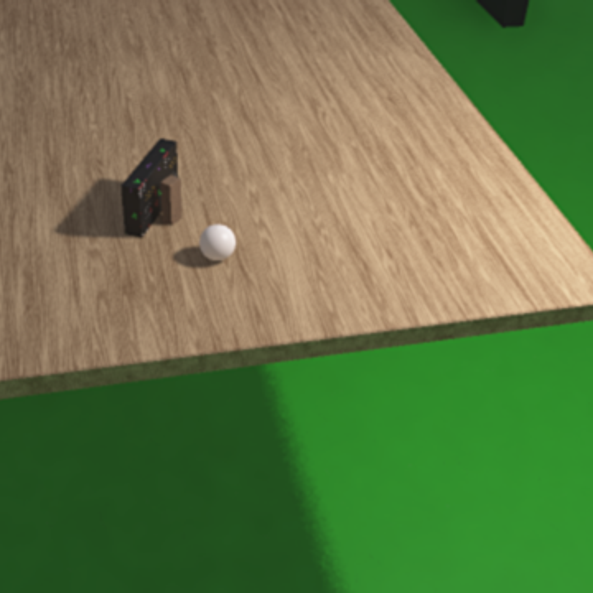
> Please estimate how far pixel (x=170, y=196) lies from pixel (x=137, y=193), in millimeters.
About 50 mm
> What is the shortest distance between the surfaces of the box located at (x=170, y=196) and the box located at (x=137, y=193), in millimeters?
About 10 mm
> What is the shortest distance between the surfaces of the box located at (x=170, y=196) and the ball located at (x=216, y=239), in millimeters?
About 65 mm
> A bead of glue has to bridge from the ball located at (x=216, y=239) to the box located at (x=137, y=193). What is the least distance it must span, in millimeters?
About 79 mm
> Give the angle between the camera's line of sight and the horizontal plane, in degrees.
About 39°
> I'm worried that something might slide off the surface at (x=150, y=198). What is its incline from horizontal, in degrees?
About 90°
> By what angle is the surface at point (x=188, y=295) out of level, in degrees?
About 0°
